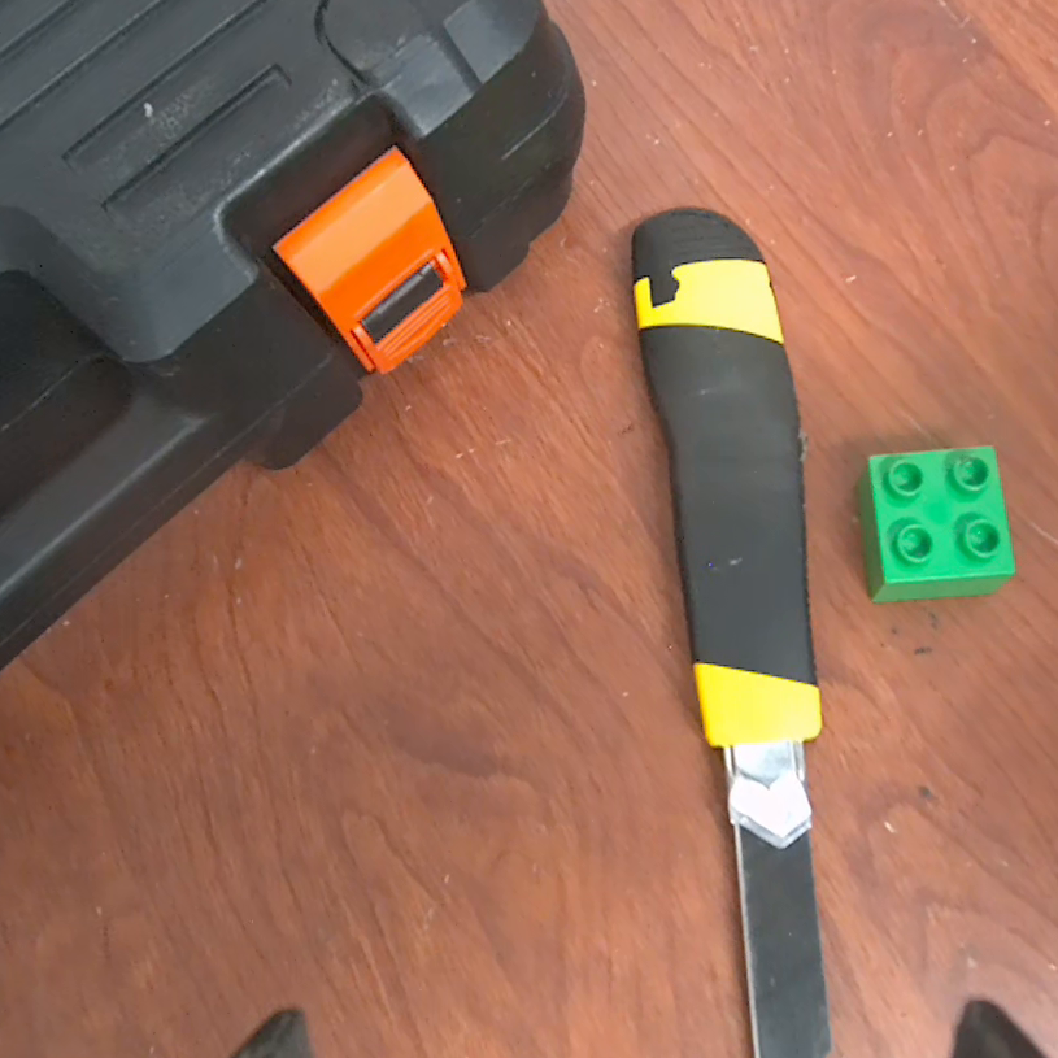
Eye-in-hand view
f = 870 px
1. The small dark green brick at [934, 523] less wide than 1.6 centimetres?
Nope.
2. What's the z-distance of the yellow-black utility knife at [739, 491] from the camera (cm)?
Measured from the camera, the yellow-black utility knife at [739, 491] is 22.6 centimetres away.
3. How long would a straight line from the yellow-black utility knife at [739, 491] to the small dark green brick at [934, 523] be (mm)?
The real-world distance between the yellow-black utility knife at [739, 491] and the small dark green brick at [934, 523] is approximately 49 millimetres.
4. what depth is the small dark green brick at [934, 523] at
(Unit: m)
The small dark green brick at [934, 523] has a depth from the camera of 0.218 metres.
